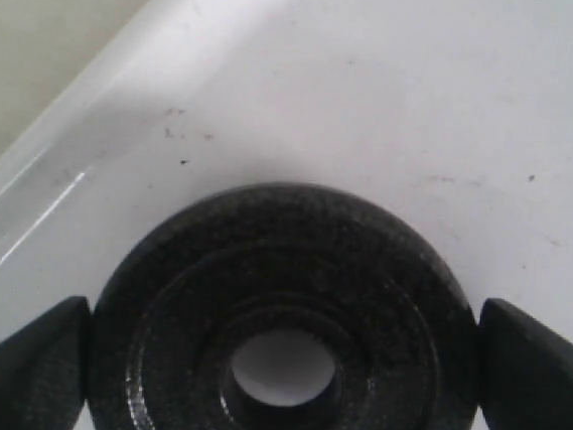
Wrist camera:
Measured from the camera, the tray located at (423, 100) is 12.3 cm away.
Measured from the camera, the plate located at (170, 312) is 10.6 cm away.
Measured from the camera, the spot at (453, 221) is 13.0 cm away.
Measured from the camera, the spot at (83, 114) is 12.9 cm away.
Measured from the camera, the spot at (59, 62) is 13.3 cm away.
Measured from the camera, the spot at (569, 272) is 13.0 cm away.
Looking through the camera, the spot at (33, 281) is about 14.7 cm away.
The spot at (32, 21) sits 13.1 cm from the camera.
